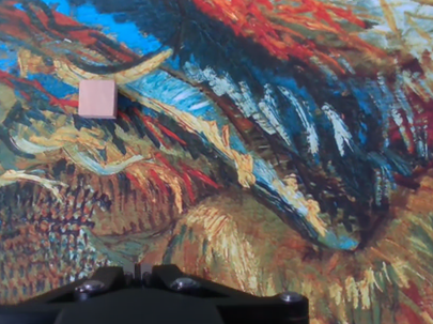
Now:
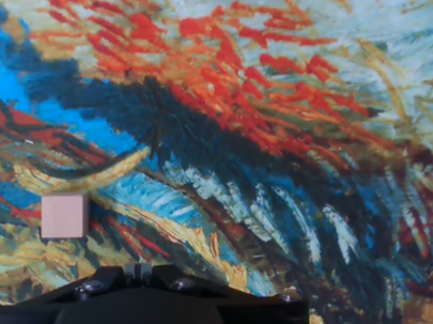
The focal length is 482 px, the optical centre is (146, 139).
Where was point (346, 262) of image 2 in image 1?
[341, 154]
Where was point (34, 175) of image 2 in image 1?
[71, 70]
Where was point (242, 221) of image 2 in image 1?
[250, 116]
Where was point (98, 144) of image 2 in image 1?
[128, 45]
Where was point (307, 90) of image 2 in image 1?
[312, 3]
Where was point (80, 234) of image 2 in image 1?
[111, 113]
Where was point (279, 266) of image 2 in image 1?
[282, 156]
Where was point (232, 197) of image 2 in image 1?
[243, 95]
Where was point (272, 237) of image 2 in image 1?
[276, 131]
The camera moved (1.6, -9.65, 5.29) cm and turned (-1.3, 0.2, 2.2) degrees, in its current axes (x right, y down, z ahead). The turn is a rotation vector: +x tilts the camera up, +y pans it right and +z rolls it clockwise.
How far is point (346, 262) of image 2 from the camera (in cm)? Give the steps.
In image 1: (341, 154)
Lens distortion: small
With the camera's turn undone = (341, 154) rotated by (1.3, -0.2, -2.2) degrees = (339, 136)
Disparity in y = 136 - 262 = -126 px
Pixels from centre = 136 - 139 = -3 px
Depth = (focal length · move down - pixels from centre · move ahead) / disparity = (482 · (-9.65) - (-3) · 5.29) / (-126) = (-4651.3 - (-15.87)) / (-126) = -4635.43 / (-126) = 36.8 cm
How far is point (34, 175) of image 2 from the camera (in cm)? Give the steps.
In image 1: (71, 70)
Lens distortion: small
With the camera's turn undone = (71, 70) rotated by (1.3, -0.2, -2.2) degrees = (66, 62)
Disparity in y = 62 - 175 = -113 px
Pixels from centre = 62 - 139 = -77 px
Depth = (focal length · move down - pixels from centre · move ahead) / disparity = (482 · (-9.65) - (-77) · 5.29) / (-113) = (-4651.3 - (-407.33)) / (-113) = -4243.97 / (-113) = 37.6 cm
